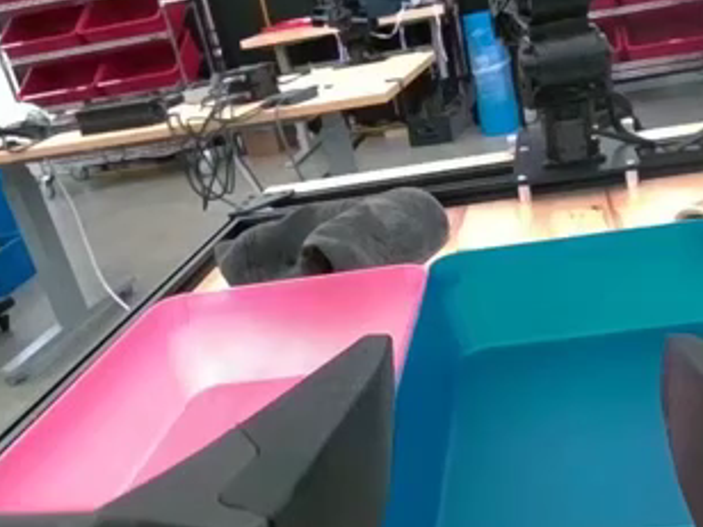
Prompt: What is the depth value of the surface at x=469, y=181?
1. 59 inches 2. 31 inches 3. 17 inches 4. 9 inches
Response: 2

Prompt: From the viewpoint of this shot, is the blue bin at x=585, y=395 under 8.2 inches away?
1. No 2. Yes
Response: 1

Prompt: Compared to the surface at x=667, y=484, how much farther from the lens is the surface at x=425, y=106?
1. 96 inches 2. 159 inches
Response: 1

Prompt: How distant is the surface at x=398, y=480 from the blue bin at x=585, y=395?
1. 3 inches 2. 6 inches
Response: 2

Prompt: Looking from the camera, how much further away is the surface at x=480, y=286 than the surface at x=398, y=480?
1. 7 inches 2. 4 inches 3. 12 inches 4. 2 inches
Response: 1

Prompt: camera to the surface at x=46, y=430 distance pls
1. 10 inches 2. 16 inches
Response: 2

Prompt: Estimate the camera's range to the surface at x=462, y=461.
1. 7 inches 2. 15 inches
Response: 2

